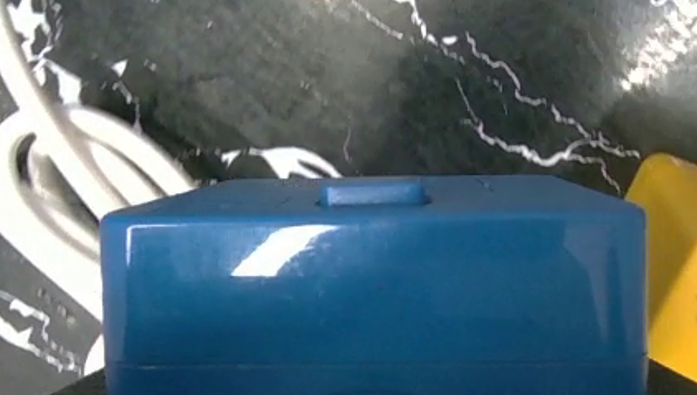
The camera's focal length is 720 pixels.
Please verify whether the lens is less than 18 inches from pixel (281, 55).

Yes

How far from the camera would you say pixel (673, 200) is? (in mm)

149 millimetres

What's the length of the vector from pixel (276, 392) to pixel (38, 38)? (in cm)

16.4 centimetres

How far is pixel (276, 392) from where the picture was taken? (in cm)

8.0 centimetres

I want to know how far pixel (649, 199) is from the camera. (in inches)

6.4 inches

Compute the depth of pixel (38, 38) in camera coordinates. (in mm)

207 millimetres

